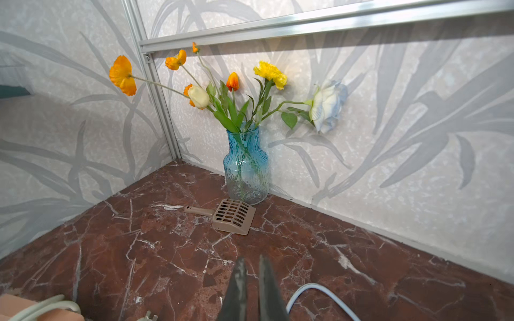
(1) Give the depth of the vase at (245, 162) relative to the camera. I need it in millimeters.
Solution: 469 millimeters
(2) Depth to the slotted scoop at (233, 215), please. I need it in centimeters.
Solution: 44.8 centimeters
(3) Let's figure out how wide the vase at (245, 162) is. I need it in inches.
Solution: 4.7 inches
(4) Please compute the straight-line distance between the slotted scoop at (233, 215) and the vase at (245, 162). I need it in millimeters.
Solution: 129 millimeters
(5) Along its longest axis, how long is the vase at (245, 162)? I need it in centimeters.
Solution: 18.7 centimeters
